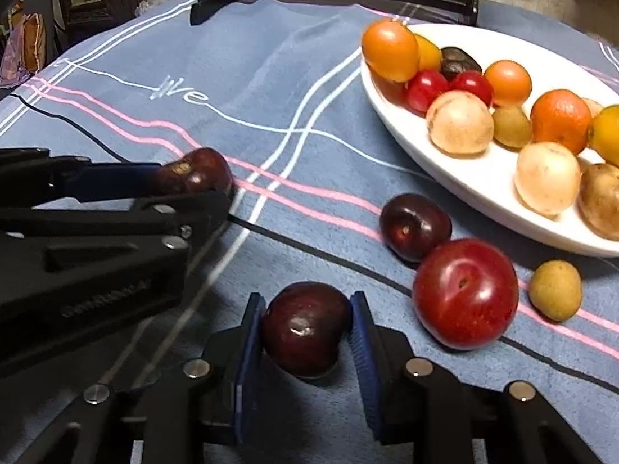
Seen from the camera, does reaching the large red plum @ (465, 293) from its left put the hand between the dark plum @ (305, 336) and the large red plum @ (465, 293)?
(A) no (B) yes

B

Suppose a camera move to centre the large red plum @ (465, 293) is too large. Which side of centre will the large red plum @ (465, 293) end up on, left or right?
(A) left (B) right

A

For the shortest reach from an image edge to the white oval dish @ (482, 192), should the arm enter from the left or right edge?
(A) left (B) right

B

To drop the small yellow-green fruit @ (555, 290) out of the shot soonest, which way should the camera pan, left or right?
(A) left (B) right

A

